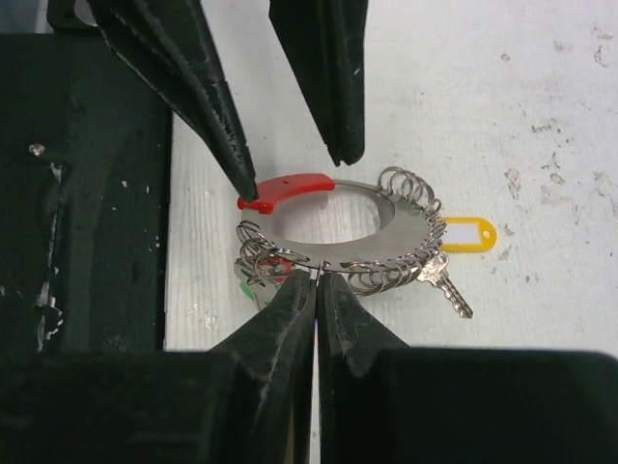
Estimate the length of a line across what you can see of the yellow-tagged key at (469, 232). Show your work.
Physical span: about 2.2 cm
Endpoints: (469, 217), (469, 251)
Apparent span = 251 - 217 = 34 px
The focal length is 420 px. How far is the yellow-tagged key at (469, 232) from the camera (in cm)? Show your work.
Depth = focal length * physical span / apparent span = 420 * 2.2 / 34 = 27.2 cm
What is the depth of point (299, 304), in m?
0.11
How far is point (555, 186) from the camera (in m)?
0.28
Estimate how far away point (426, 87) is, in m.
0.30
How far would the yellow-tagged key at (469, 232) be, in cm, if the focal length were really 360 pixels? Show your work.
Depth = focal length * physical span / apparent span = 360 * 2.2 / 34 = 23.3 cm
